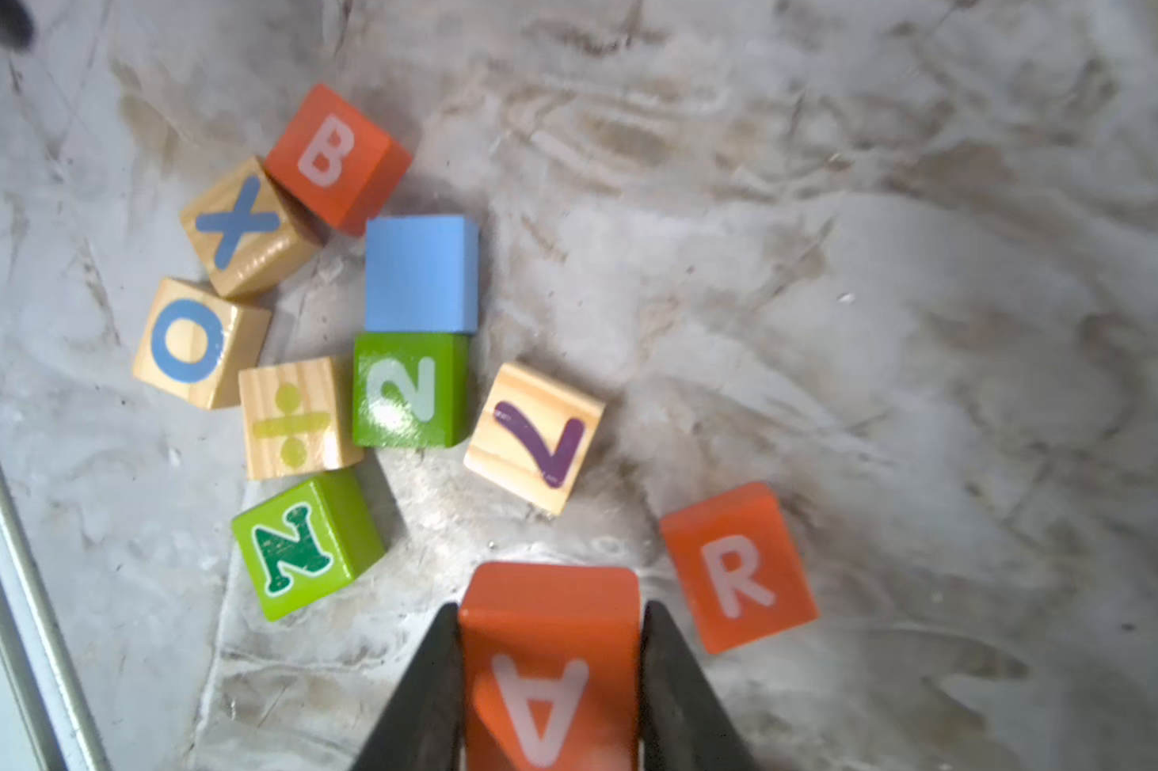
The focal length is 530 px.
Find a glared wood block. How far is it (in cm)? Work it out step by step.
Location: (202, 336)
Edge pixels: (182, 398), (216, 297)
Size in the image = √((216 − 182)² + (398 − 297)²) = 107 px
Actual size ≈ 3.0 cm
Depth = focal length × actual size / size in the image = 530 × 3.0 / 107 = 14.9 cm
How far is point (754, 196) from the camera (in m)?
0.150
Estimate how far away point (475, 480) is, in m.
0.158
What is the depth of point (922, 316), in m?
0.142
